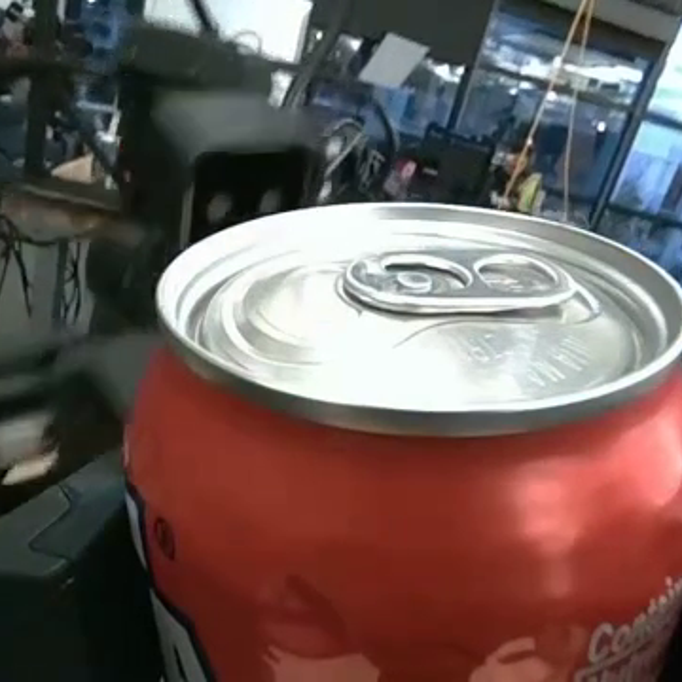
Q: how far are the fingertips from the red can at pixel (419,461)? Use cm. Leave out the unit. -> 5.1
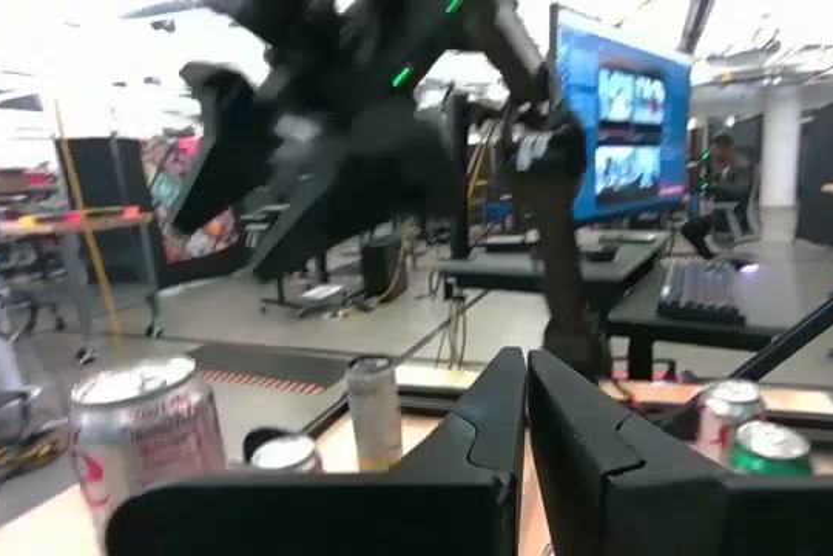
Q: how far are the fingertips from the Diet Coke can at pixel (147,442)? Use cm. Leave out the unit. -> 22.9
